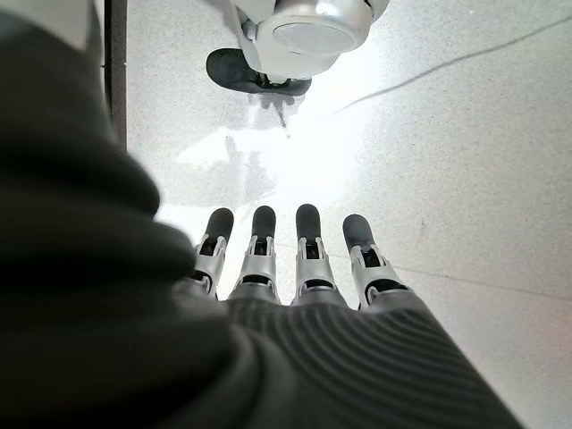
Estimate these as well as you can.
depth to the surface at (223, 200): 22.2 inches
range to the surface at (114, 54): 18.5 inches
the surface at (525, 372) farther than the surface at (218, 147) by: 4.9 inches
3D distance between the surface at (130, 41) and the surface at (234, 153): 10.4 inches
camera range to the surface at (130, 41): 18.4 inches
Euclidean the surface at (370, 179)–the surface at (525, 372): 26.3 inches
